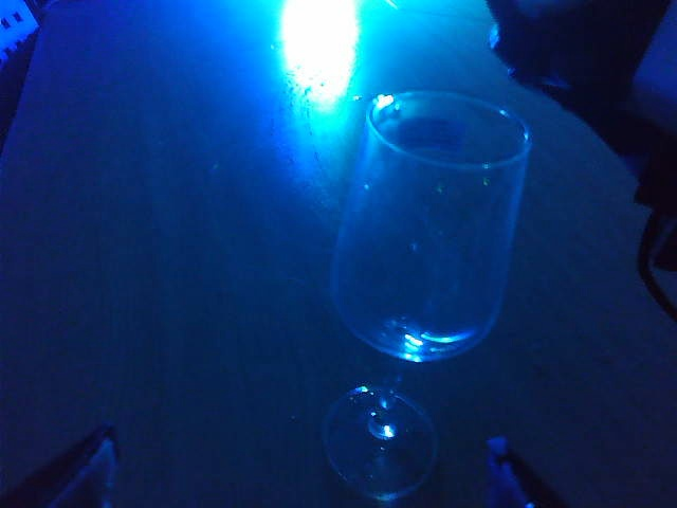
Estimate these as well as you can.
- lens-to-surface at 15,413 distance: 0.32 m.
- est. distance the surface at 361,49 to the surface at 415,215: 0.77 m.
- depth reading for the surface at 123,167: 0.54 m.
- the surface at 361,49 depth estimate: 0.86 m.
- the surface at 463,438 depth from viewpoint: 0.32 m.
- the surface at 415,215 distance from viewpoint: 0.17 m.
